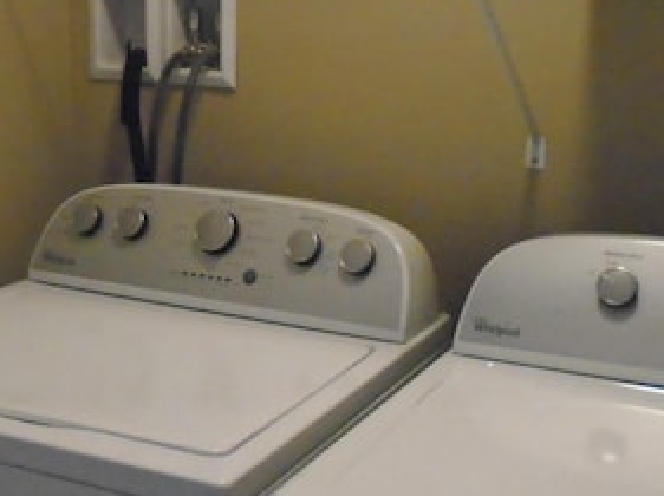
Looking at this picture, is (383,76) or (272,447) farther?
(383,76)

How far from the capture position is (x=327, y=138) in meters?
1.69

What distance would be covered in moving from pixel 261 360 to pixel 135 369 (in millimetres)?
148

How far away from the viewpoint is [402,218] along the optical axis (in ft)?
5.45

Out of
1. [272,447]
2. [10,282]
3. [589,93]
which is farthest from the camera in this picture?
[10,282]

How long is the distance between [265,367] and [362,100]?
0.53m

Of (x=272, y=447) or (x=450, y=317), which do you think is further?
(x=450, y=317)

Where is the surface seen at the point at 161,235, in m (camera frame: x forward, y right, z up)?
(1.55, -0.24, 0.02)

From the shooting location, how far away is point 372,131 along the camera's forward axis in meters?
1.66

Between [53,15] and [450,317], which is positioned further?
[53,15]

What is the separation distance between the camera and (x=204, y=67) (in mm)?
1745

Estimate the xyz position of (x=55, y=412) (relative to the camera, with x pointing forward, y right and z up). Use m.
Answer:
(1.13, -0.28, -0.17)

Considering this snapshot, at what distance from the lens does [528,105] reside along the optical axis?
1.54m

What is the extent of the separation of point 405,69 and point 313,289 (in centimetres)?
38

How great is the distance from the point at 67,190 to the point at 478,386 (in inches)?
36.3

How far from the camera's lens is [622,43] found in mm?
1482

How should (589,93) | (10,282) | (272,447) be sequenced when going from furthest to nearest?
(10,282) → (589,93) → (272,447)

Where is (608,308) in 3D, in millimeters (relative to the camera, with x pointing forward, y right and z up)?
(1295, 326, -71)

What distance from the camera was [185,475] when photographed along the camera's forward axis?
1.01 m

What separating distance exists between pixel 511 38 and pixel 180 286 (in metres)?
0.58

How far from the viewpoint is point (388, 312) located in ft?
4.57

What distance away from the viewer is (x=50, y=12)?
181cm

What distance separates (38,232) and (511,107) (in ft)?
2.68
